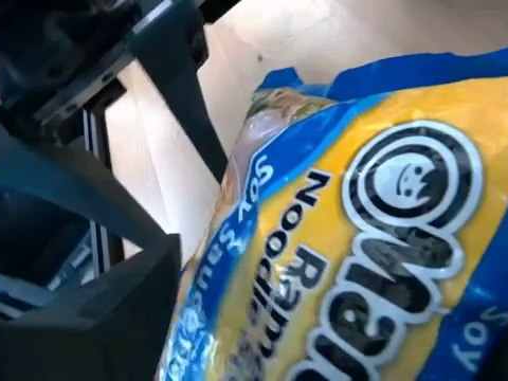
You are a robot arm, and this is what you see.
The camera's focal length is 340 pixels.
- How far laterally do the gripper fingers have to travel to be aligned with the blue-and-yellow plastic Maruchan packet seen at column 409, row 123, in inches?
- 0.8 in right to line up with the blue-and-yellow plastic Maruchan packet seen at column 409, row 123.
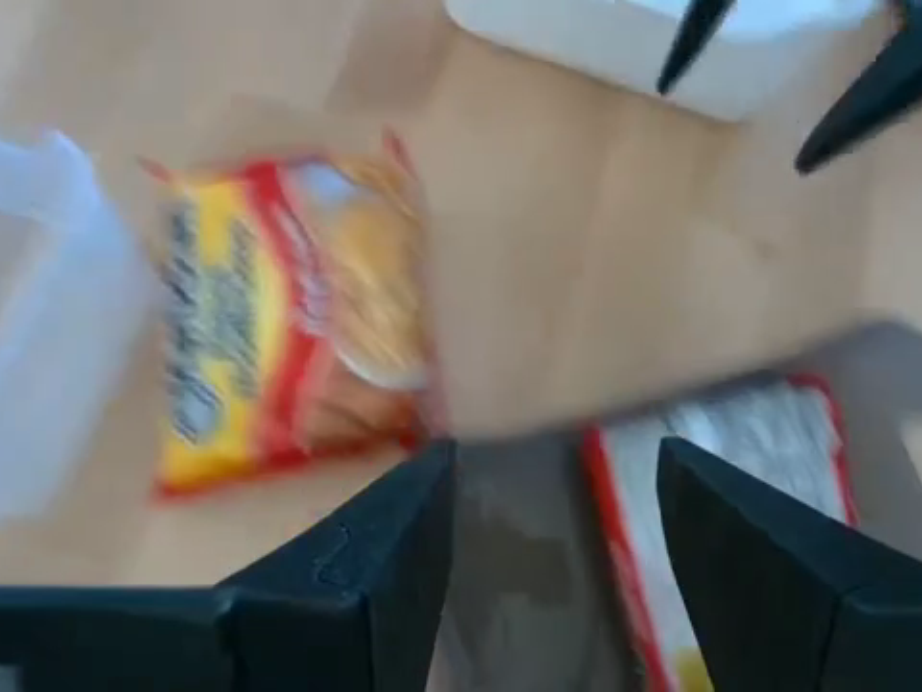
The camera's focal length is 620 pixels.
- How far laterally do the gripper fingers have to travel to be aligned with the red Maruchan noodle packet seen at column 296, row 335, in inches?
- 3.4 in left to line up with the red Maruchan noodle packet seen at column 296, row 335.
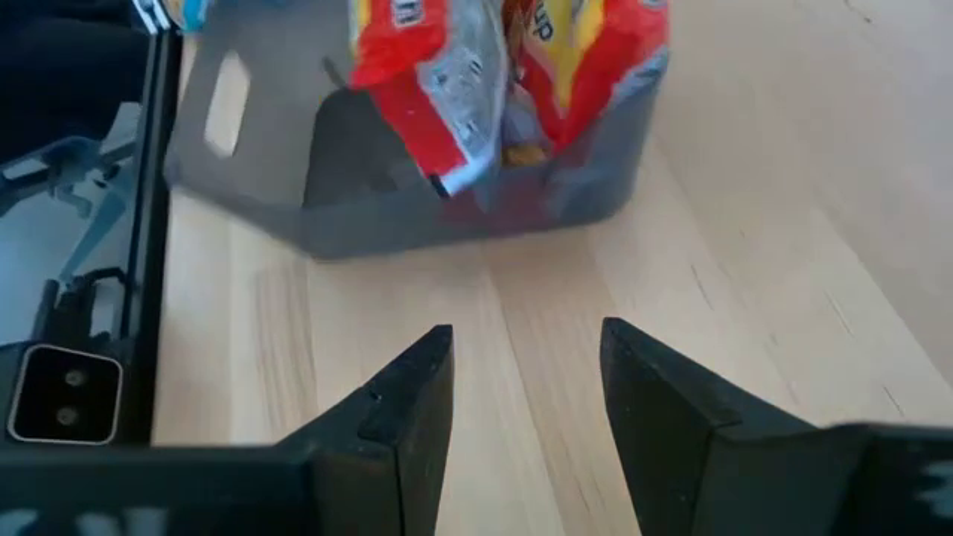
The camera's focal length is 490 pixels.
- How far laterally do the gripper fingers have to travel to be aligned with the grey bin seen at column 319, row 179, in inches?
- 4.0 in left to line up with the grey bin seen at column 319, row 179.
